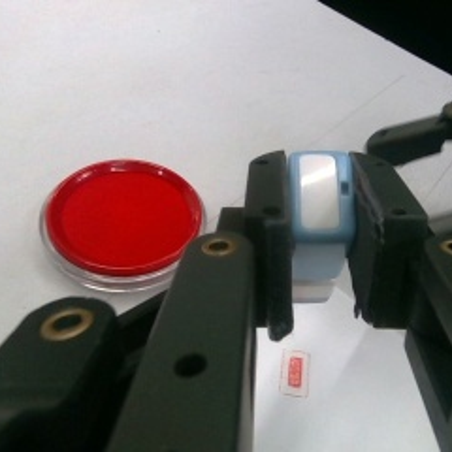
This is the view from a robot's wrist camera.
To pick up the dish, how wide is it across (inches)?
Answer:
2.9 in
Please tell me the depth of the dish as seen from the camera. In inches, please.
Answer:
8.2 in
